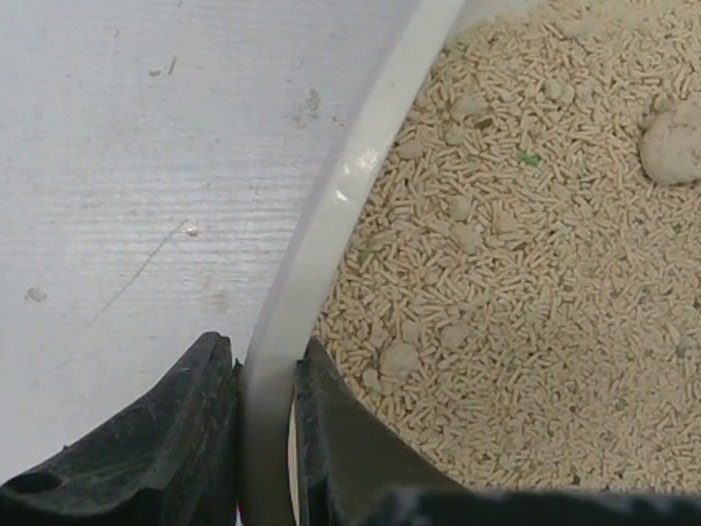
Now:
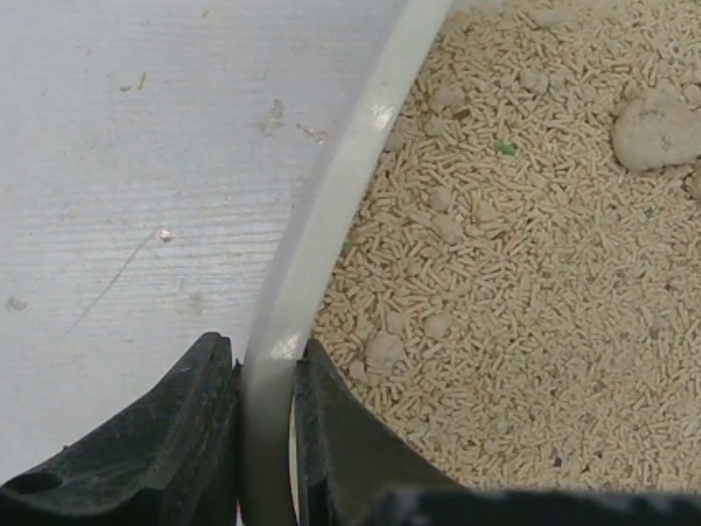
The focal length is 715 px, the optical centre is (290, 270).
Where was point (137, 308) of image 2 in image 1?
[160, 303]
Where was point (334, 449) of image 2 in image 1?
on the gripper
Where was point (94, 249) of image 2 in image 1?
[118, 240]
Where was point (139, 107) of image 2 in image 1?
[168, 93]
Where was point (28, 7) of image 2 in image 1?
out of view
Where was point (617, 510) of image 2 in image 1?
on the gripper
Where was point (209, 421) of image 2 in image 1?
on the gripper
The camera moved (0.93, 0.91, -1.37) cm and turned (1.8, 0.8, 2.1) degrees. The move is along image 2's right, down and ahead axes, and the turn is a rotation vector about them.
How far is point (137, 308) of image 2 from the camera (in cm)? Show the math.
Same point in image 1: (160, 303)
Lens distortion: small
Without the rotation = (160, 303) rotated by (-1.8, -0.8, -2.1) degrees = (151, 331)
Disparity in y = 331 - 308 = 23 px
Pixels from centre = 331 - 270 = 61 px
Depth = (focal length * move down - pixels from centre * move ahead) / disparity = (715 * 0.91 - 61 * (-1.37)) / 23 = (650.65 - (-83.57)) / 23 = 734.22 / 23 = 31.9 cm
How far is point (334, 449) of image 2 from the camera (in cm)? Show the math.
Same point in image 1: it moves with the camera, so can't triangulate
Estimated depth ~ 8.7 cm
